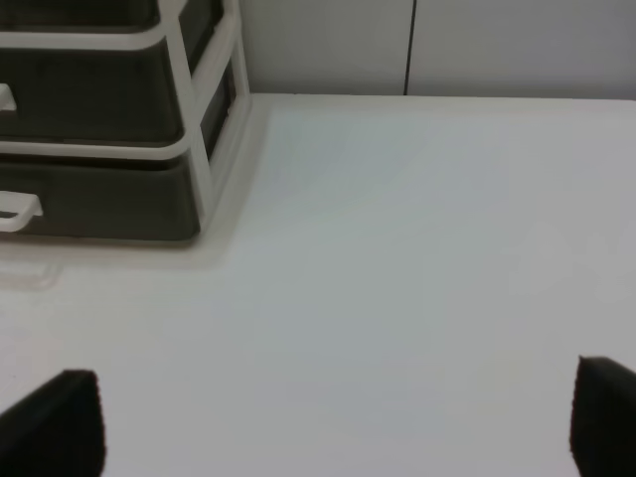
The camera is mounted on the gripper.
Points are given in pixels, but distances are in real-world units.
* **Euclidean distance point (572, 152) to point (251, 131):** 12.7in
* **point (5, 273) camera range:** 19.0in
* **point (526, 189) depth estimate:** 22.3in
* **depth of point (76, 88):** 16.4in
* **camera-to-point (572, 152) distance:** 23.8in
